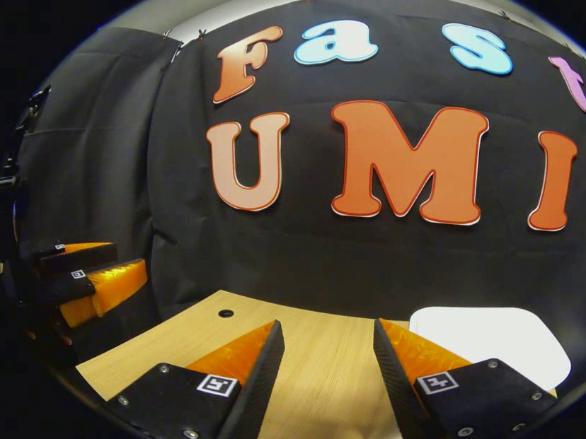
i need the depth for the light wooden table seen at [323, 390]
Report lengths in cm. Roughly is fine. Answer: Depth: 36 centimeters.
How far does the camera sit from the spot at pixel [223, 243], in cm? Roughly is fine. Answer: The spot at pixel [223, 243] sits about 78 centimeters away.
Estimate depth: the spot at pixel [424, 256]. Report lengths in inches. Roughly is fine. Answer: The depth is 19 inches.
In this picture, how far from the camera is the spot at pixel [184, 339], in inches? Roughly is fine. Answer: Depth: 20 inches.
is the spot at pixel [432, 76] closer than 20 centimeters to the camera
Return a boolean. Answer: false
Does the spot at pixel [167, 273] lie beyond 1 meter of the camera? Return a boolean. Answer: false
